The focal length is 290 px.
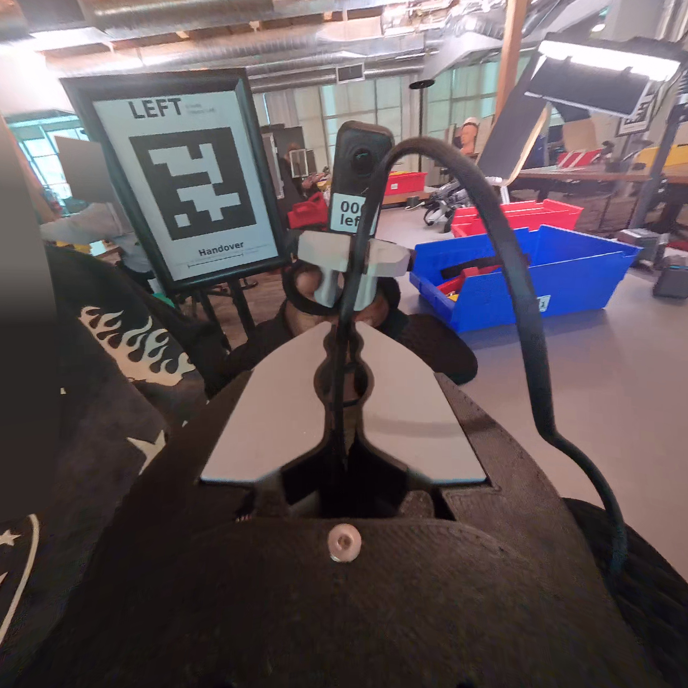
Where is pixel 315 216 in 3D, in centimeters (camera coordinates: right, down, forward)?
(-18.7, -84.5, 192.1)

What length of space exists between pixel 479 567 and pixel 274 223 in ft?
1.974

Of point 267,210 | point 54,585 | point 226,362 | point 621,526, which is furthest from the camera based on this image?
point 267,210

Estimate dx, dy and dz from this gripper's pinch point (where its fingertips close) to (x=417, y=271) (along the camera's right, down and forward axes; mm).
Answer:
(159, -146, 473)

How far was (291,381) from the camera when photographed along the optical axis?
9.1cm

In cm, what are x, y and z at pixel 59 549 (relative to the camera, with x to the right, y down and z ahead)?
(-18.5, 13.4, 18.8)

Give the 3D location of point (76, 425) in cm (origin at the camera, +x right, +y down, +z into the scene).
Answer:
(-21.5, 6.6, 23.2)

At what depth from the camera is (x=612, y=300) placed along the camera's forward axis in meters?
0.517

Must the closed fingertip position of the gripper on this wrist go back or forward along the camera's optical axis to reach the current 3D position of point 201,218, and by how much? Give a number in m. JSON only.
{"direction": "forward", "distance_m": 0.368}

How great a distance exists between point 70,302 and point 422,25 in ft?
23.181

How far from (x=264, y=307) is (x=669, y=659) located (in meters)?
2.609

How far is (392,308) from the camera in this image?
0.213 metres

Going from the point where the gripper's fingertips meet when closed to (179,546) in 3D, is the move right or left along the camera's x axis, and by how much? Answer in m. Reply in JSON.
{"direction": "left", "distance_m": 0.030}

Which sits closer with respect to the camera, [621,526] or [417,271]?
[621,526]

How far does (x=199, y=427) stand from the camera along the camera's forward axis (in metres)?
0.075

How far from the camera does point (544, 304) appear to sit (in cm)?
47.2

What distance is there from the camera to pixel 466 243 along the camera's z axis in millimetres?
603

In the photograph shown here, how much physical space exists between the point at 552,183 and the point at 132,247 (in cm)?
329.9

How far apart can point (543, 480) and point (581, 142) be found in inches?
131.21

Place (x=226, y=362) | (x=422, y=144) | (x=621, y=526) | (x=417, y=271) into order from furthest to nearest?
1. (x=417, y=271)
2. (x=226, y=362)
3. (x=621, y=526)
4. (x=422, y=144)

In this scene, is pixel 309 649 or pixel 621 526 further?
pixel 621 526

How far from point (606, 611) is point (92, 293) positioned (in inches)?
16.17

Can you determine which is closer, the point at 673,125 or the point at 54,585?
the point at 54,585

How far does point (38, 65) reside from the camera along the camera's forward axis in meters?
4.055

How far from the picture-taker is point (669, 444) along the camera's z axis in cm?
28.0

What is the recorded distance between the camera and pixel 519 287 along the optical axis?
2.84 inches

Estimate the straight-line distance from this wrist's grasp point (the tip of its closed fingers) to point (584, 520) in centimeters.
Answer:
24.2
